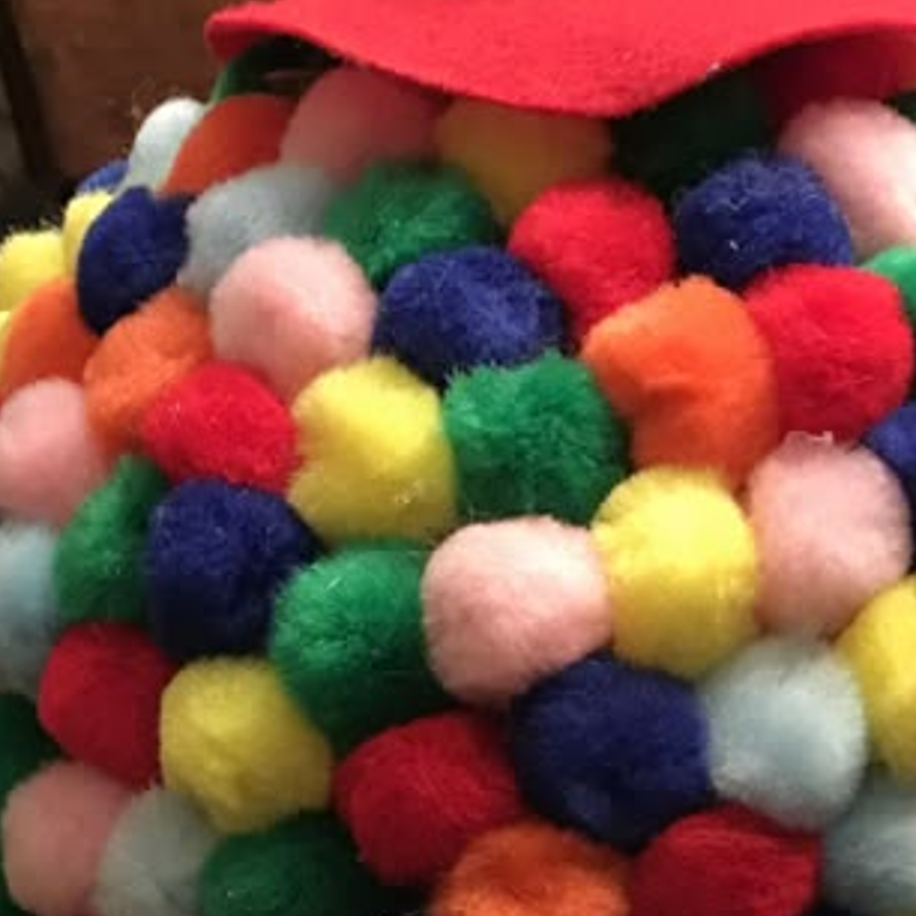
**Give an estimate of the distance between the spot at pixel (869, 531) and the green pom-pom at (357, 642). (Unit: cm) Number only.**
7.4

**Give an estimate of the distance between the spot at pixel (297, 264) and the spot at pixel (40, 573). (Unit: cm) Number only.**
5.9

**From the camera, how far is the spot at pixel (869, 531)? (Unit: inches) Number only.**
21.8

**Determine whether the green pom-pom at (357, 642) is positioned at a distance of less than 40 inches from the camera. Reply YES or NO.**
YES

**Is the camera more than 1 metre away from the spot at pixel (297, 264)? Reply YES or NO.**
NO

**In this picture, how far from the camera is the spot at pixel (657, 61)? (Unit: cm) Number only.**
57.3

